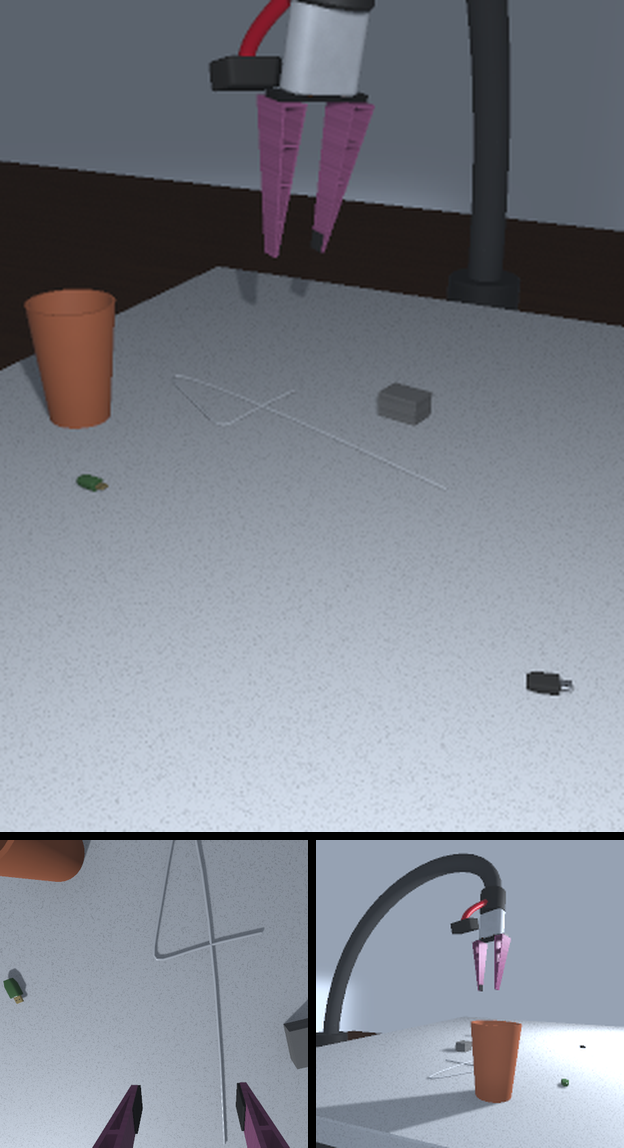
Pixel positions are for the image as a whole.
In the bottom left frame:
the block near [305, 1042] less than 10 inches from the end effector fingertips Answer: Yes.
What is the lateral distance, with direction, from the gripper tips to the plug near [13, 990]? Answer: Left 6.8 inches.
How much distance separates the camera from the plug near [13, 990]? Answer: 11.3 inches.
